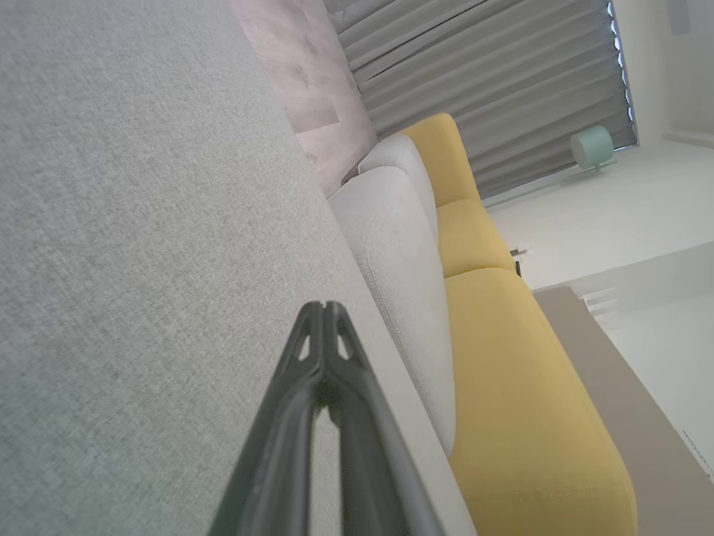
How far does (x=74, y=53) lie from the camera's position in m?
0.16

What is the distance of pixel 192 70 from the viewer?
24.4cm

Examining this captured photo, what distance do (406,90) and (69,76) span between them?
362.1cm

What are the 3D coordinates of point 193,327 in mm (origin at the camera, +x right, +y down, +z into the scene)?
(-79, 28, 168)

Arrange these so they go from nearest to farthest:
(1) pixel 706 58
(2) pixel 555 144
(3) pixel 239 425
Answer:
(3) pixel 239 425, (1) pixel 706 58, (2) pixel 555 144

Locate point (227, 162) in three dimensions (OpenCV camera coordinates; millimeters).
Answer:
(-87, -71, 240)

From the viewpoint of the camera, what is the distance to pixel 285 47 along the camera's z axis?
173.1 centimetres

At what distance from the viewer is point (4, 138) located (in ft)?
0.38

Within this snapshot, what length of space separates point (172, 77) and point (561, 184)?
11.502 ft

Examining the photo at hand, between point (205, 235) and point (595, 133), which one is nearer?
point (205, 235)

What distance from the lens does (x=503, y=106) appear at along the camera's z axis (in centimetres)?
335.1

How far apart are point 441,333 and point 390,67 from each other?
306.0 centimetres

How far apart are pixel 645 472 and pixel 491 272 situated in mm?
878

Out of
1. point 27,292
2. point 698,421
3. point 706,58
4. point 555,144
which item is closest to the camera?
point 27,292

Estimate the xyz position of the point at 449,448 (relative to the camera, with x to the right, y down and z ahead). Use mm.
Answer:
(202, 396, 799)

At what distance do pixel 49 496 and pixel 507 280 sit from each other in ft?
5.38

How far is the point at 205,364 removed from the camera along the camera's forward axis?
0.17m

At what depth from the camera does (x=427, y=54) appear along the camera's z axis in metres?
3.25

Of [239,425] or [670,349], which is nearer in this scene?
[239,425]

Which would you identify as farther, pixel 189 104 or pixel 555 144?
pixel 555 144

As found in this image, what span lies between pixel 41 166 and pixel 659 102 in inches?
164.21

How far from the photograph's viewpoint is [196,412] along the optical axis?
0.15 metres

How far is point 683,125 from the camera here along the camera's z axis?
9.976 feet
